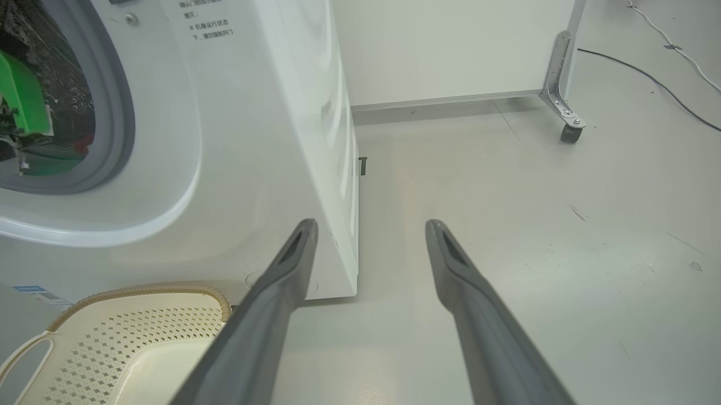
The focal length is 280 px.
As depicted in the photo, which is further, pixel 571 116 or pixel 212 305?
pixel 571 116

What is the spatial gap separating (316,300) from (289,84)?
371 mm

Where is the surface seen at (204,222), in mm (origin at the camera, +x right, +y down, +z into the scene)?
(-170, 26, 306)

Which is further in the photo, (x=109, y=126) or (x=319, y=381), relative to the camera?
(x=319, y=381)

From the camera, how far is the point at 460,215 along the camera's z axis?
57.8 cm

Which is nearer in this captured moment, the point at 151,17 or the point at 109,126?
the point at 151,17

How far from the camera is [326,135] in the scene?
32.6cm

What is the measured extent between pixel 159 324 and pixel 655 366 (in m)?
0.711

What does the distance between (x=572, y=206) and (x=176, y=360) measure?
77.6cm

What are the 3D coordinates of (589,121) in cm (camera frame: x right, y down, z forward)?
(63.9, -21.2, 74.7)

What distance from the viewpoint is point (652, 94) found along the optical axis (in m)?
0.797

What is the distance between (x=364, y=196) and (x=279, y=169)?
40.2 cm

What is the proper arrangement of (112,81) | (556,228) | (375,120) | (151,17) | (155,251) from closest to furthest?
1. (151,17)
2. (112,81)
3. (155,251)
4. (556,228)
5. (375,120)

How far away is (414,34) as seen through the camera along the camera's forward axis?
669mm

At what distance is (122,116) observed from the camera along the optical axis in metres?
0.232

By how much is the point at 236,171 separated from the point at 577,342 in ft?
1.653

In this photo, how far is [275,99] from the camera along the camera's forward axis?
207 mm

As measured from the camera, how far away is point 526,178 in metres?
0.630

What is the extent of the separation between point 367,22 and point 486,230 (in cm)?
54.3

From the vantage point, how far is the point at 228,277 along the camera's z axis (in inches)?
15.37

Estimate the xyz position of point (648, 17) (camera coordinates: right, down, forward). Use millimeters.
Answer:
(1383, -863, 1223)

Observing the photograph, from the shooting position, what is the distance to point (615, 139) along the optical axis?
68.1 centimetres

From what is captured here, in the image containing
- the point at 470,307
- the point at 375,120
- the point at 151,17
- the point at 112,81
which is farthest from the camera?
the point at 375,120
